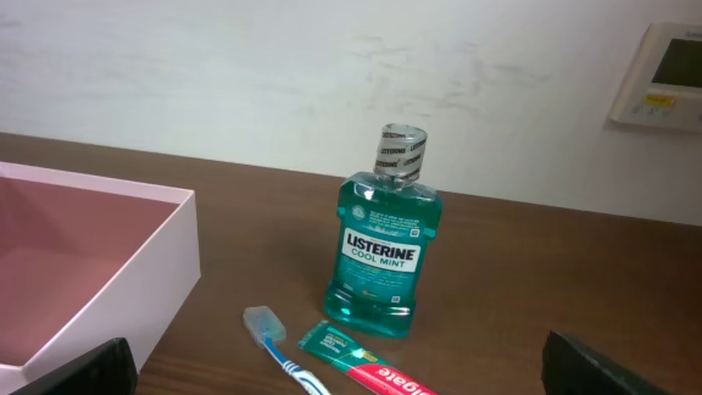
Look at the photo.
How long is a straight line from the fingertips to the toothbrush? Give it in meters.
0.245 m
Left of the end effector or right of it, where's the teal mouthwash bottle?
right
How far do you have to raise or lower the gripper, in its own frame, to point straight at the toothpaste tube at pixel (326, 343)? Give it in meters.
0.151 m down
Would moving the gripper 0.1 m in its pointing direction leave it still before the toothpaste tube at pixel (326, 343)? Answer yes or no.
yes
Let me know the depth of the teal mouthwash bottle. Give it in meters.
0.277 m
